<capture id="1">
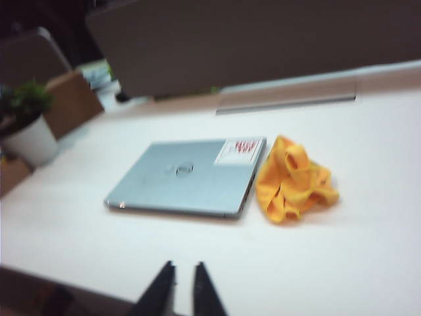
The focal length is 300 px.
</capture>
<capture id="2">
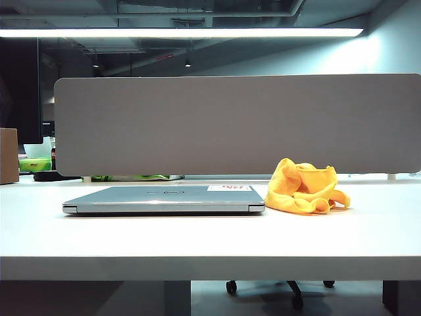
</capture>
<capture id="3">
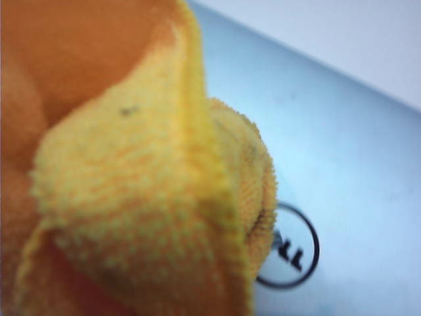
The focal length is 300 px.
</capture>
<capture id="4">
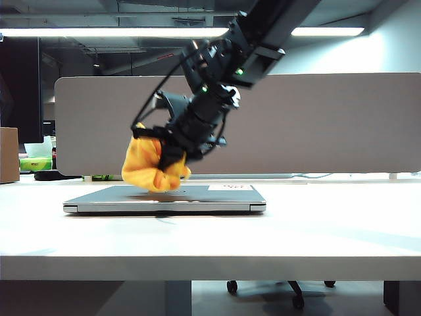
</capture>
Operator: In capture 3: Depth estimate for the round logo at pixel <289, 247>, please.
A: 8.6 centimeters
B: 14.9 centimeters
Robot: B
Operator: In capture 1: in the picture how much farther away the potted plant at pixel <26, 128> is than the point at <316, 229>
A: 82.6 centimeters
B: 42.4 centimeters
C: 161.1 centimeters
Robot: B
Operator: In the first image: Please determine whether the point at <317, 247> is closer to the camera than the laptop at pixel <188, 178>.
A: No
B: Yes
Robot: B
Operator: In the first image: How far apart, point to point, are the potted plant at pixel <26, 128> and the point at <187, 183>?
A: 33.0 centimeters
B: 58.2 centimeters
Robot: B
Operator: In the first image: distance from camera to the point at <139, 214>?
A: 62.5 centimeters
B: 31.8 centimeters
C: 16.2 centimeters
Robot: A
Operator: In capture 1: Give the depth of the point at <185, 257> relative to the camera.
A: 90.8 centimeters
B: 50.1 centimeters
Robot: B
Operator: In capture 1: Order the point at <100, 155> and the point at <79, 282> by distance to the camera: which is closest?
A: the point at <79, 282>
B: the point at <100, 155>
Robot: A
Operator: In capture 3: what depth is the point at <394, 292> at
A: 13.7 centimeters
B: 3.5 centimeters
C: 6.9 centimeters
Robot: A
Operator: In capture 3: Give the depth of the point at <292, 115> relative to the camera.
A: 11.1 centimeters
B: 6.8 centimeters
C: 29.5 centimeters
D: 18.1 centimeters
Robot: D
